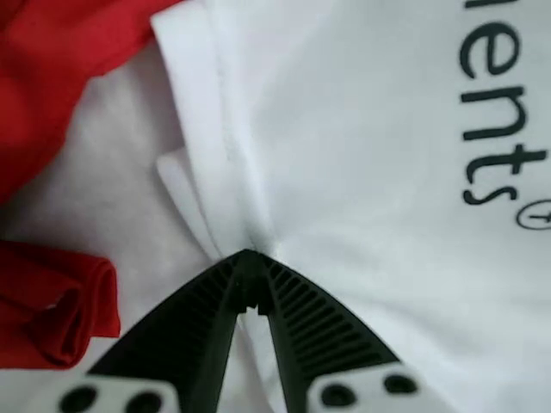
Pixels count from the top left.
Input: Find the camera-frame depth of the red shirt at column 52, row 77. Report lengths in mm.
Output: approximately 81 millimeters
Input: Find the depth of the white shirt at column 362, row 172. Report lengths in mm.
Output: approximately 108 millimeters
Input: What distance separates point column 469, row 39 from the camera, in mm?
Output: approximately 95 millimeters
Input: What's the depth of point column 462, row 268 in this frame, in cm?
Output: approximately 12.4 centimeters
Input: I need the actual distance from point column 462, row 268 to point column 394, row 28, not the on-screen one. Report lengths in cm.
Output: approximately 7.6 centimeters
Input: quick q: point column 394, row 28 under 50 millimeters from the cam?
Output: no
